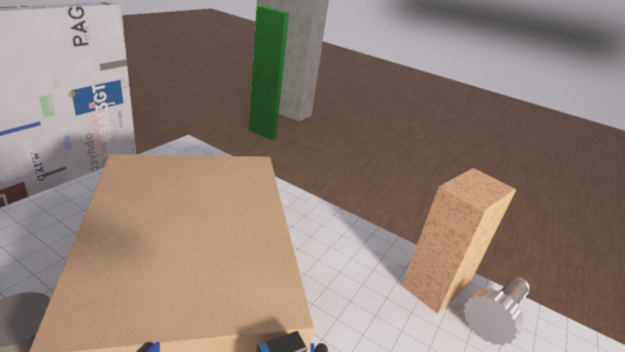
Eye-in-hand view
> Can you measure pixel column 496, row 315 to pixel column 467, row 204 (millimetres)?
105
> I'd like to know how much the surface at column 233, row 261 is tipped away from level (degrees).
0
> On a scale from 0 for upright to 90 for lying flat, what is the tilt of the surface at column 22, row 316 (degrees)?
90
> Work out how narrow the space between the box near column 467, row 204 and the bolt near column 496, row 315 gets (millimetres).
15
